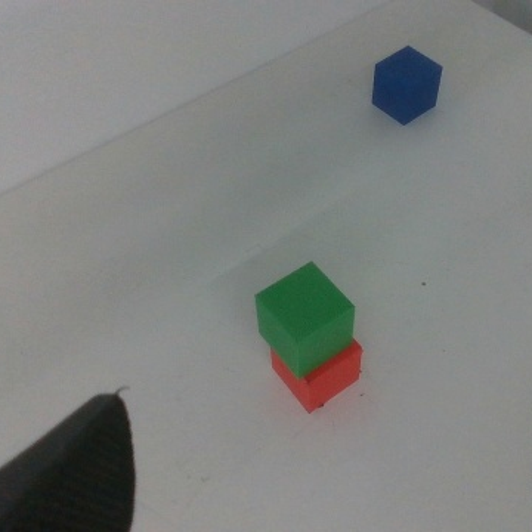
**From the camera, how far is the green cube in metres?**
0.445 metres

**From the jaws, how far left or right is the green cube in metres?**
0.009 metres to the left

